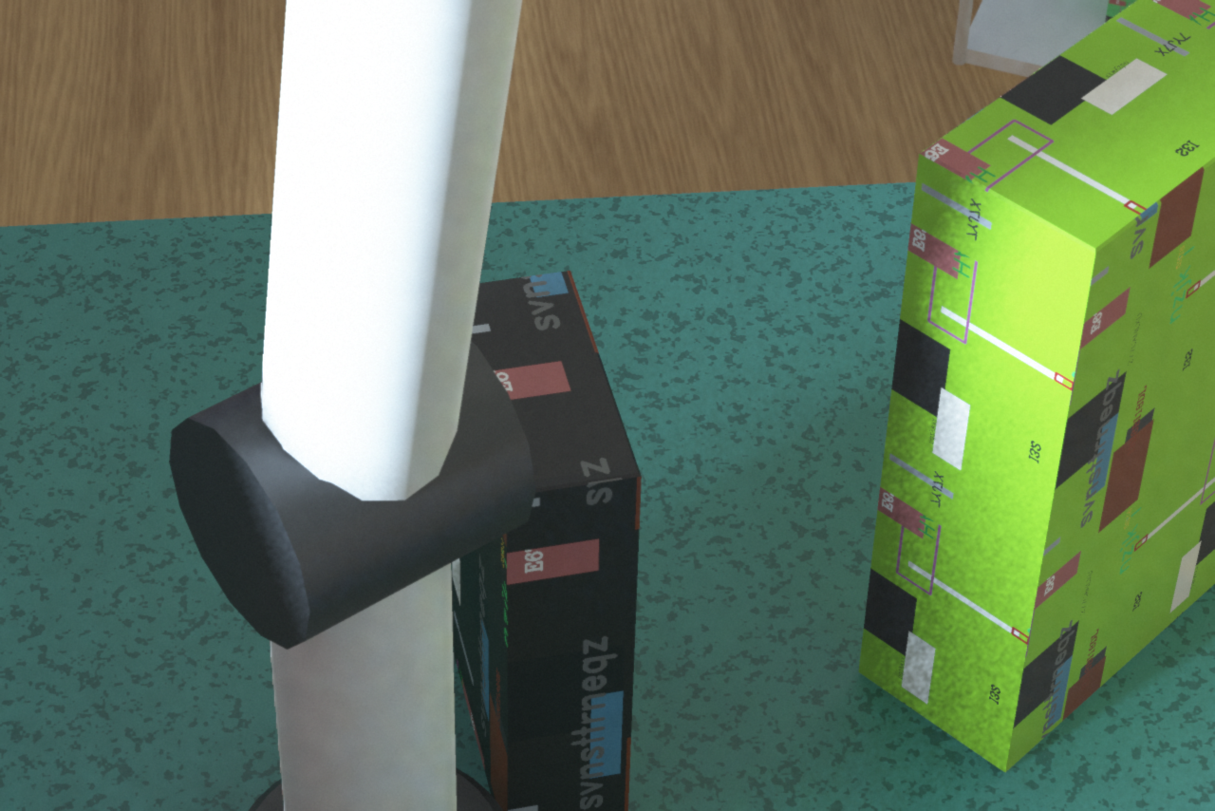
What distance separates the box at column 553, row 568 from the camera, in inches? 33.1 inches
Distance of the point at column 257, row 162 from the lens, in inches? 104.7 inches
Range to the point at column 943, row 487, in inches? 35.7 inches
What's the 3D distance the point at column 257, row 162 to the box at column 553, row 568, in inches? 73.2 inches
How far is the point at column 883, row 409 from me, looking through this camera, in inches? 42.6 inches
